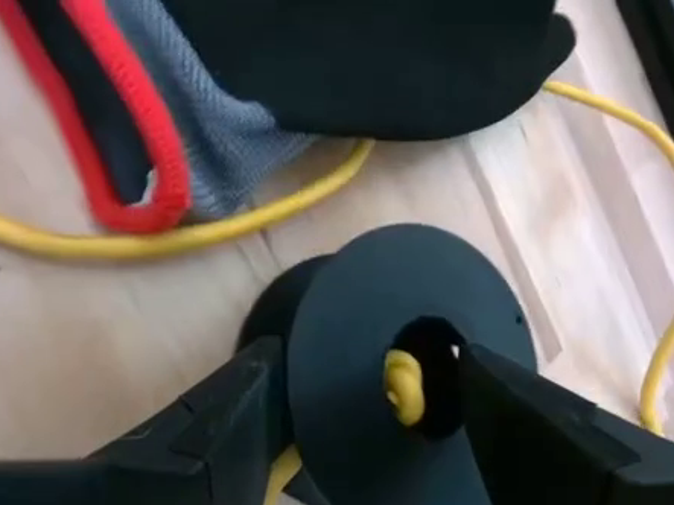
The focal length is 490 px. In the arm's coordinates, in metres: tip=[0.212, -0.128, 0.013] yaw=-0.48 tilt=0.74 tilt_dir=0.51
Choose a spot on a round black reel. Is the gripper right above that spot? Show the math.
Round black reel: pixel (361, 329)
Where the gripper would land: (374, 360)
Gap right in the image: about -0.007 m
Gap up in the image: about 0.005 m
Image right, in the arm's axes = (cos(yaw), sin(yaw)) = (cos(-0.48), sin(-0.48)) = (0.887, -0.462)
Image up, in the arm's axes = (-sin(yaw), cos(yaw)) = (0.462, 0.887)
Move = gap right * image right + gap up * image up = -0.007 * (0.887, -0.462) + 0.005 * (0.462, 0.887) = (-0.004, 0.008) m
New position = tip + move = (0.212, -0.128) + (-0.004, 0.008) = (0.208, -0.120) m
Length of the move = sqrt((-0.004)^2 + 0.008^2) = 0.009 m
Lined up (within 0.02 m)? 0.009 < 0.02, so yes
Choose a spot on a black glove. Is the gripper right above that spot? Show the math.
Black glove: pixel (368, 61)
Where the gripper would land: (374, 360)
Gap right in the image: about 0.004 m
Gap up in the image: about 0.081 m
Image right, in the arm's axes = (cos(yaw), sin(yaw)) = (cos(-0.48), sin(-0.48)) = (0.887, -0.462)
Image up, in the arm's axes = (-sin(yaw), cos(yaw)) = (0.462, 0.887)
Move = gap right * image right + gap up * image up = 0.004 * (0.887, -0.462) + 0.081 * (0.462, 0.887) = (0.041, 0.070) m
New position = tip + move = (0.212, -0.128) + (0.041, 0.070) = (0.253, -0.058) m
Length of the move = sqrt(0.041^2 + 0.070^2) = 0.081 m
Lined up (within 0.02 m)? 0.081 >= 0.02, so no
